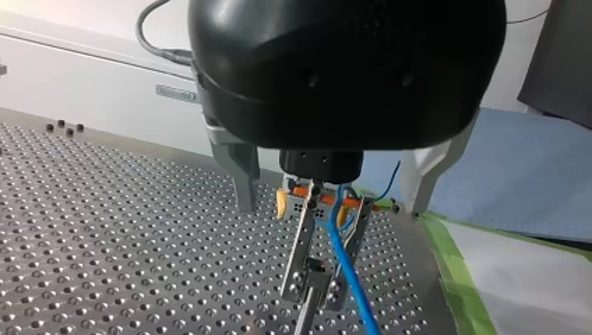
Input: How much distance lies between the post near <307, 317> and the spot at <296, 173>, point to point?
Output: Close to 16.6 cm.
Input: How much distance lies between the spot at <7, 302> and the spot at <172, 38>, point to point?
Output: Close to 113.9 cm.
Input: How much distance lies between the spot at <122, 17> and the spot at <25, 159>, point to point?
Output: Close to 91.5 cm.
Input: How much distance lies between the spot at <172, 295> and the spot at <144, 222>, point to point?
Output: Close to 12.1 cm.
